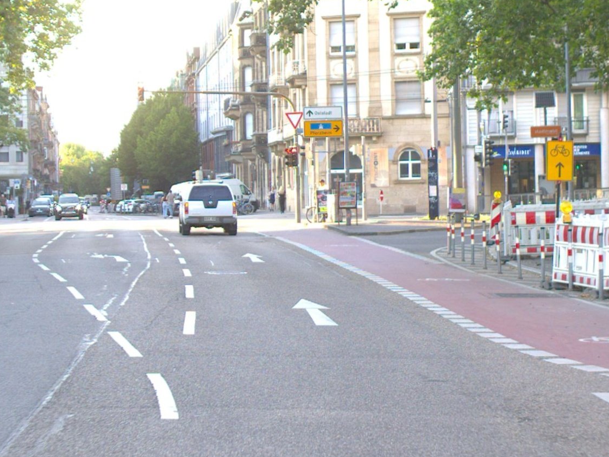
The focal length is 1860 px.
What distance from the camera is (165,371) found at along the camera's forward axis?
15.8 m

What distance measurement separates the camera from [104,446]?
11.3 metres

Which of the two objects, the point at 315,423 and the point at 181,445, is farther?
the point at 315,423

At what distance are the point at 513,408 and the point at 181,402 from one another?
7.97ft

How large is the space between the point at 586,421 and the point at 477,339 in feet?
21.9

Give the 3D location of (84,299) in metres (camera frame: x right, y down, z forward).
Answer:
(-3.06, 0.98, 25.80)

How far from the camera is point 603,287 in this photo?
27439mm

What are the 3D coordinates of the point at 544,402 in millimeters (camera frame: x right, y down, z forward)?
(1809, 1304, 14142)

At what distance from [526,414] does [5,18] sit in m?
55.2

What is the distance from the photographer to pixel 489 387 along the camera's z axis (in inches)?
591

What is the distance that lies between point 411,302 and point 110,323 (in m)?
6.06

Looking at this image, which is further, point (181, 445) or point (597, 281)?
point (597, 281)

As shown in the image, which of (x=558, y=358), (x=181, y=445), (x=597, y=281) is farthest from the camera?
(x=597, y=281)

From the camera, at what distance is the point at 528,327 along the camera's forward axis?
21420mm

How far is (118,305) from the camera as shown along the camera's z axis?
24.4 m

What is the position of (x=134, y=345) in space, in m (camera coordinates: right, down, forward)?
(-1.67, 1.14, 18.24)

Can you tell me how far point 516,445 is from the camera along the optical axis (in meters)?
11.6

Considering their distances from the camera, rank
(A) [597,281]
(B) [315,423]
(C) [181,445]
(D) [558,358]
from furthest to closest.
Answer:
1. (A) [597,281]
2. (D) [558,358]
3. (B) [315,423]
4. (C) [181,445]

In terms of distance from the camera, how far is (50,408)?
13064 mm

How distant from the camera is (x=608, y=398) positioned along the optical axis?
1441cm

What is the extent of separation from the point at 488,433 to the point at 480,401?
1.84m

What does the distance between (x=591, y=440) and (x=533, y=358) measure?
5600 millimetres
